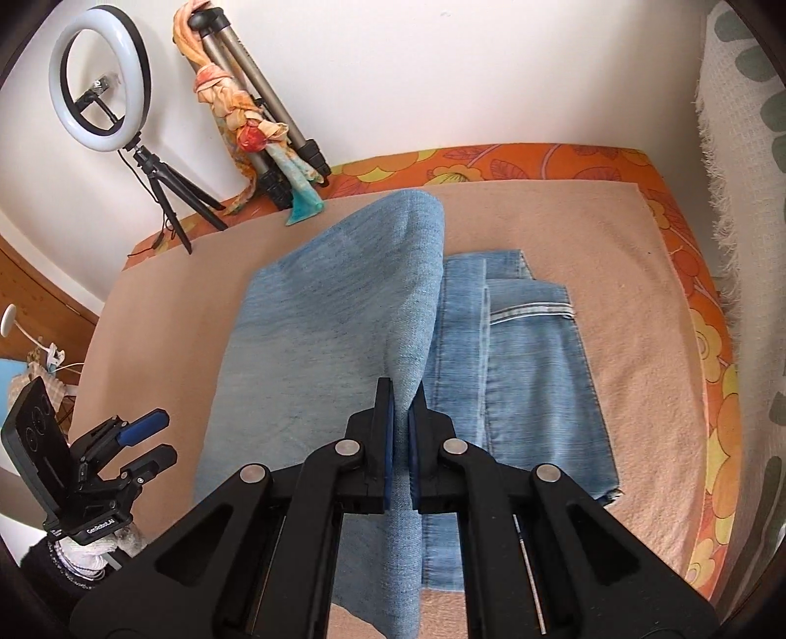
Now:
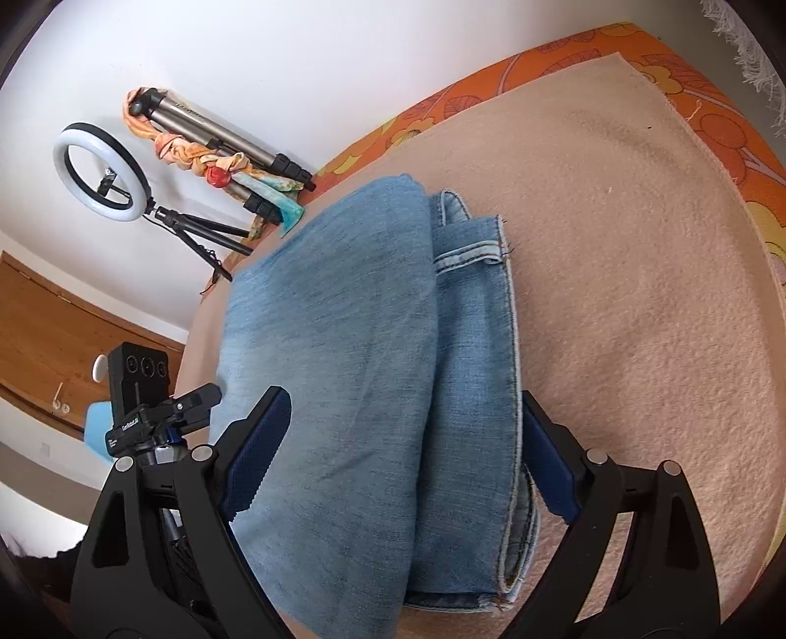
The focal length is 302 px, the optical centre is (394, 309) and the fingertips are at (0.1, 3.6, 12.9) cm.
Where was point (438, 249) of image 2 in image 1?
[520, 295]
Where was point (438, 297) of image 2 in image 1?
[517, 329]
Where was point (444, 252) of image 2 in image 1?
[533, 301]
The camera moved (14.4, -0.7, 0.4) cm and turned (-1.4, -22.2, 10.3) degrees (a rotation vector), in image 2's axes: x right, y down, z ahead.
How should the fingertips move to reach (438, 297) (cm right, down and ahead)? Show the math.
In image 1: (517, 329)
Lens distortion: too large to triangulate
Depth ~ 14.1 cm
Right of the camera = (x - centre x) * depth / focal length = (438 - 394) * 14.1 / 302 = 2.1 cm
Down from the camera = (y - centre y) * depth / focal length = (297 - 309) * 14.1 / 302 = -0.6 cm
Offset = (right, down, depth) - fingertips = (2.1, -0.6, 14.1) - (0.1, 3.6, 12.9) = (2.0, -4.2, 1.2) cm
Would the fingertips close on that exact spot? no
